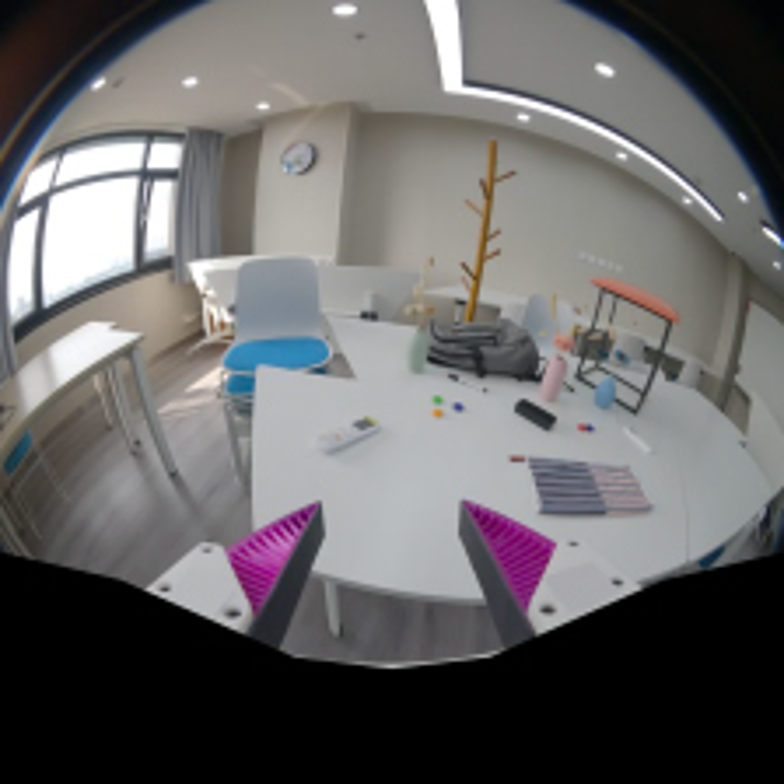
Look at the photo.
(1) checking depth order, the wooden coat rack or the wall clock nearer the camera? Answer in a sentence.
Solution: Of the wooden coat rack and the wall clock, nearest the camera position is the wooden coat rack.
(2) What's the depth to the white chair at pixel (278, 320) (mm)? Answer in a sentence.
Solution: Seen from the camera, the white chair at pixel (278, 320) lies at a depth of 1346 mm.
